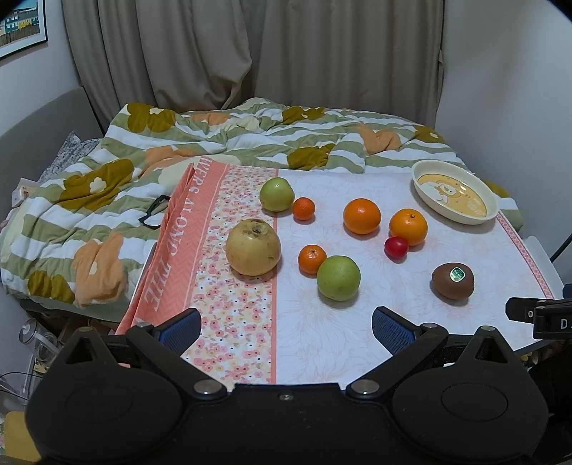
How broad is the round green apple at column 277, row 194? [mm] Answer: 52 mm
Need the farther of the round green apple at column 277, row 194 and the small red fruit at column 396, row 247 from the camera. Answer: the round green apple
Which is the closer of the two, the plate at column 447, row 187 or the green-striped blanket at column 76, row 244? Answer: the plate
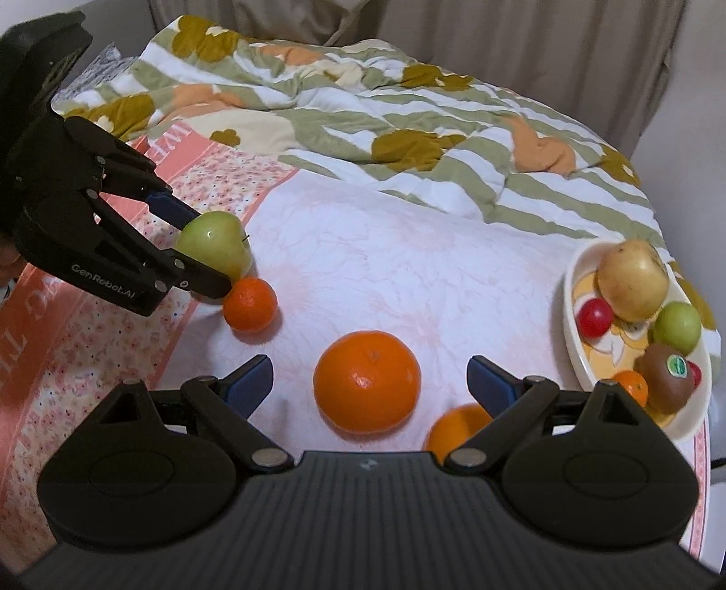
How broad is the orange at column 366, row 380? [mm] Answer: 56 mm
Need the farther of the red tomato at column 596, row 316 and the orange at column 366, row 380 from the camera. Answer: the red tomato
